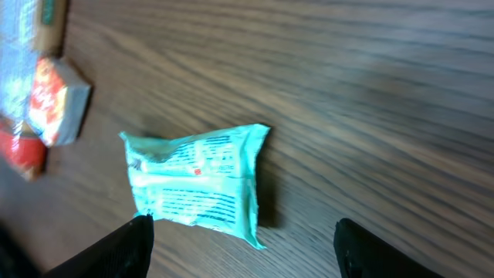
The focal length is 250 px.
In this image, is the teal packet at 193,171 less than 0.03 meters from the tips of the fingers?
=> Nope
